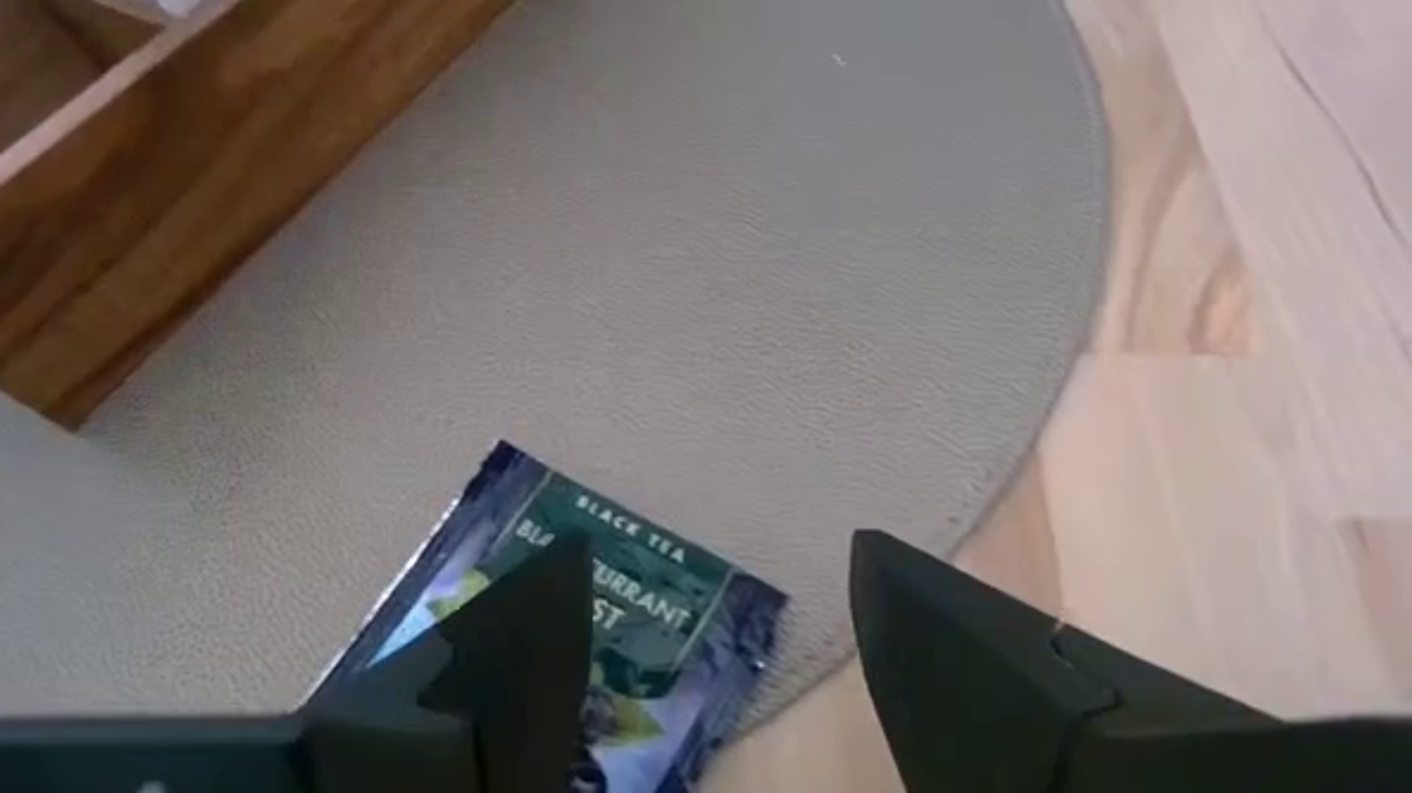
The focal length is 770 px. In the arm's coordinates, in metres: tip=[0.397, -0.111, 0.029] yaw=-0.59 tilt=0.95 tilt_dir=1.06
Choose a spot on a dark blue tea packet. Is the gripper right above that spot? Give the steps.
Dark blue tea packet: pixel (684, 610)
Going straight down, the gripper lands at: (733, 630)
Offset right in the picture ≈ -0.008 m
Offset up in the picture ≈ 0.003 m
Picture right, in the arm's axes = (cos(yaw), sin(yaw)) = (cos(-0.59), sin(-0.59)) = (0.831, -0.556)
Picture up, in the arm's axes = (-sin(yaw), cos(yaw)) = (0.556, 0.831)
Move = offset right · picture right + offset up · picture up = -0.008 · (0.831, -0.556) + 0.003 · (0.556, 0.831) = (-0.005, 0.007) m
Goal = tip + move = (0.397, -0.111) + (-0.005, 0.007) = (0.392, -0.104) m
Length of the move = √((-0.005)² + 0.007²) = 0.009 m
Lined up (within 0.02 m)? 0.009 < 0.02, so yes
